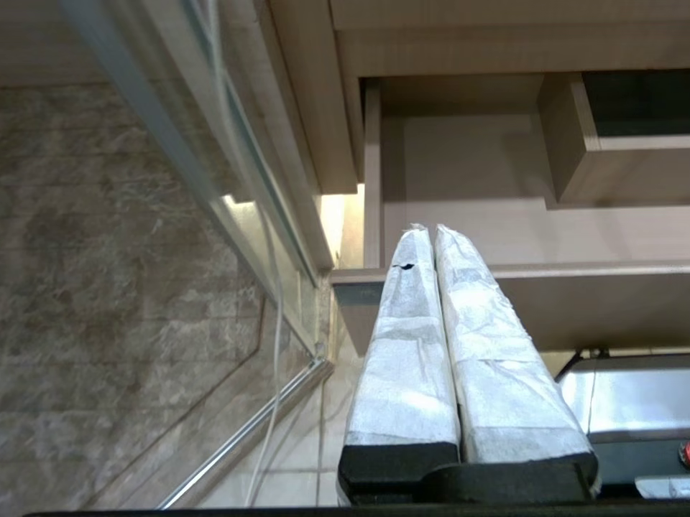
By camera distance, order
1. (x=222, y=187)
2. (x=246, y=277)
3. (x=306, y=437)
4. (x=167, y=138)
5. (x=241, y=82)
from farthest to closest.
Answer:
(x=246, y=277) → (x=306, y=437) → (x=241, y=82) → (x=222, y=187) → (x=167, y=138)

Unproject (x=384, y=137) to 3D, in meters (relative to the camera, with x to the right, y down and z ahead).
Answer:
(0.061, -0.183, 0.697)

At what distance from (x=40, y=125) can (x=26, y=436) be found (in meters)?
0.670

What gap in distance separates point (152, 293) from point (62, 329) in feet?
0.518

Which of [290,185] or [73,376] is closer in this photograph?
[290,185]

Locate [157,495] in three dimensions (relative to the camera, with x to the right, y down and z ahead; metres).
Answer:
(-0.279, 0.355, 0.708)

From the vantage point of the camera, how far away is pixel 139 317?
84.5 centimetres

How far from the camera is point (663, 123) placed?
0.689 m

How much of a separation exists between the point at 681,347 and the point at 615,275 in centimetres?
28.5

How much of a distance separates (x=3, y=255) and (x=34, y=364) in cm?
24.7

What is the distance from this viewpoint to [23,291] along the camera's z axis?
0.890m

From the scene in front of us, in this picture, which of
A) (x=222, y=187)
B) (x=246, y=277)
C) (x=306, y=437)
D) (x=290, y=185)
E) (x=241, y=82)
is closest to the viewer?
(x=222, y=187)

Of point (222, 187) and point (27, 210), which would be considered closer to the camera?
point (222, 187)

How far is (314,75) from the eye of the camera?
0.529 meters

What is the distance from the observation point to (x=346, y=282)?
396 mm

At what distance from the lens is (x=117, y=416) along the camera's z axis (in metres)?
0.766

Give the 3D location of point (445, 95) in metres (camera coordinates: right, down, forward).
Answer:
(0.153, -0.248, 0.691)

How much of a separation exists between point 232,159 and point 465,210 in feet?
1.152

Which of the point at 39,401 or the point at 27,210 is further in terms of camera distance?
the point at 27,210

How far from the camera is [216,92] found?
373 millimetres

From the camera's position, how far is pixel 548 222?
622 mm

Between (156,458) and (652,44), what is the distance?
87.2 centimetres

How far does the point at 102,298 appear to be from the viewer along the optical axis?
867 mm
